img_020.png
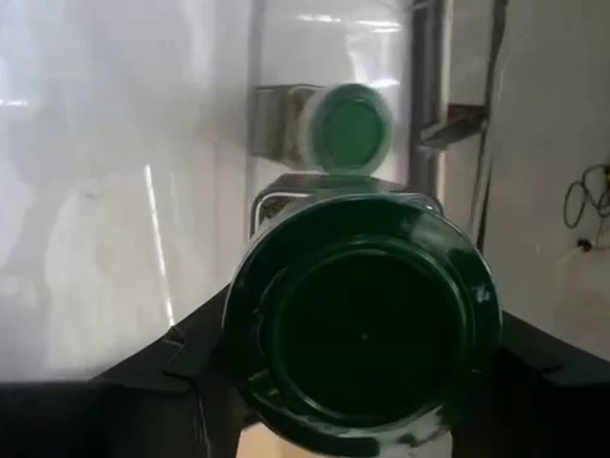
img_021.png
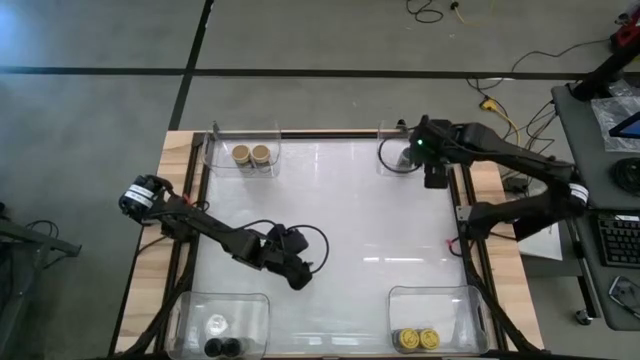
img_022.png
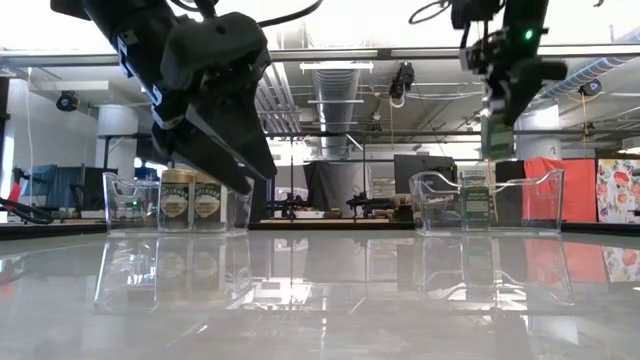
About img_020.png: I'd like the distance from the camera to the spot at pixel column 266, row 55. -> 0.276 m.
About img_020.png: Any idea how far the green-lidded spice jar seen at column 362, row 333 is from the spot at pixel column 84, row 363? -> 0.275 m.
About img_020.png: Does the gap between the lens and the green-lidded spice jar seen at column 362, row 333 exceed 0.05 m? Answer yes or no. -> Yes.
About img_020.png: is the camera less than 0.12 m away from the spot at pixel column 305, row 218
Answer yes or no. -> Yes.
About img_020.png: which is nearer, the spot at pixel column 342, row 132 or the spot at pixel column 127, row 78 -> The spot at pixel column 342, row 132.
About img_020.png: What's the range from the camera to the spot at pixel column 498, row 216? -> 1.862 m.
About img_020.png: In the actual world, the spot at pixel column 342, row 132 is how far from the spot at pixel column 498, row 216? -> 1.877 m.
